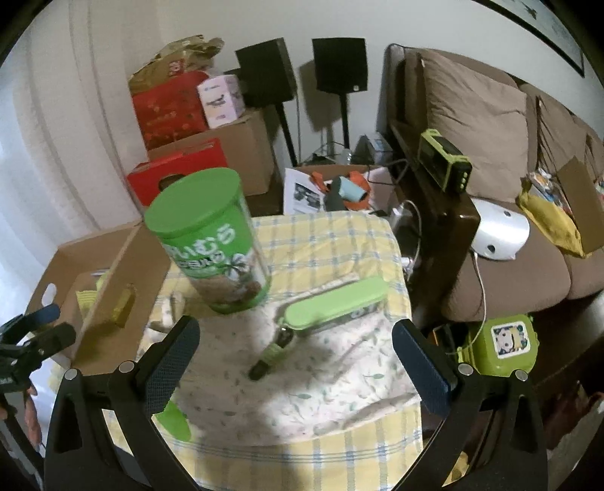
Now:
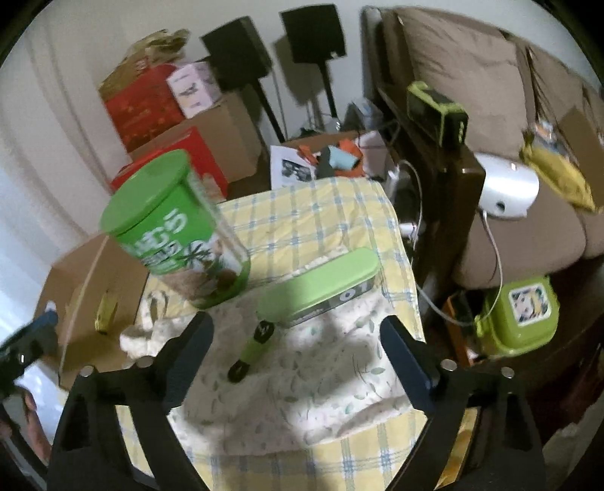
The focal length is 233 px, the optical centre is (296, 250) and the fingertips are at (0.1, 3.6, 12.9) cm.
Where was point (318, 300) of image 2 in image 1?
[334, 316]
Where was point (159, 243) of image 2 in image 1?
[207, 250]
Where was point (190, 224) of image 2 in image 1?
[236, 239]
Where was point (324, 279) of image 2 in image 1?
[338, 298]
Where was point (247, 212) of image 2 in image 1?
[268, 231]
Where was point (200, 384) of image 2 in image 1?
[223, 380]
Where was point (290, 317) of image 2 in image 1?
[308, 327]
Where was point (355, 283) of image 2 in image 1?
[364, 305]
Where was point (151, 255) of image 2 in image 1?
[195, 260]
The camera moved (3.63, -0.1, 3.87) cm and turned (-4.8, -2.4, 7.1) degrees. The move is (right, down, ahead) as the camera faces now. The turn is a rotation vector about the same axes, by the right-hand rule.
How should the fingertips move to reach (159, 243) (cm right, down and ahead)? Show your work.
In image 1: (207, 250)
Lens distortion: too large to triangulate
Depth ≈ 15.8 cm
Right of the camera ≈ -10.7 cm
Down from the camera ≈ -0.6 cm
Offset = (right, down, depth) - fingertips = (-10.7, -0.6, 15.8) - (0.1, 3.6, 12.9) = (-10.8, -4.2, 2.9) cm
Between the fingers? no
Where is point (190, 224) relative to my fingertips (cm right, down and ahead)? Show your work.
In image 1: (236, 239)
Lens distortion: too large to triangulate
Depth ≈ 17.1 cm
Right of the camera ≈ -8.5 cm
Down from the camera ≈ -2.0 cm
Offset = (right, down, depth) - fingertips = (-8.5, -2.0, 17.1) - (0.1, 3.6, 12.9) = (-8.6, -5.6, 4.2) cm
Between the fingers? no
